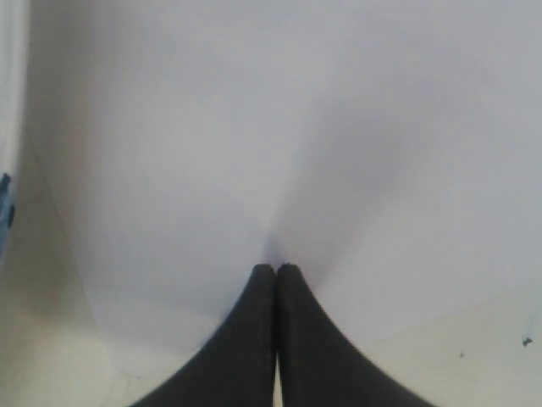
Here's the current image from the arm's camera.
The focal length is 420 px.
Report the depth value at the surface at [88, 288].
117 millimetres

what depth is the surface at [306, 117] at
123 millimetres

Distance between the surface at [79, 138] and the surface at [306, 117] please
64 millimetres

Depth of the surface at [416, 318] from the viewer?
131 millimetres

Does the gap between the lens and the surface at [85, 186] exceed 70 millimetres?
yes

